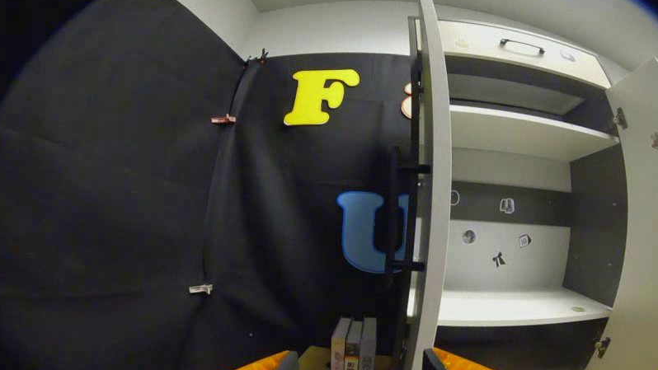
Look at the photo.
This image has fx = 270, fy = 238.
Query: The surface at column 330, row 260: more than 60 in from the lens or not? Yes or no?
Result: No.
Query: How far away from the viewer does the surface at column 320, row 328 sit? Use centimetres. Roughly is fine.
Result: 87 cm.
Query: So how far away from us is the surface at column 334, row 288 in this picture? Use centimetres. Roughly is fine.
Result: 89 cm.
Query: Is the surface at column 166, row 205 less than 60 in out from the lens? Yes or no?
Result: Yes.
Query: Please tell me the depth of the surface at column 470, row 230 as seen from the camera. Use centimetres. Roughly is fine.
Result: 64 cm.
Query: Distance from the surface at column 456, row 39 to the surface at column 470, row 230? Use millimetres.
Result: 579 mm.
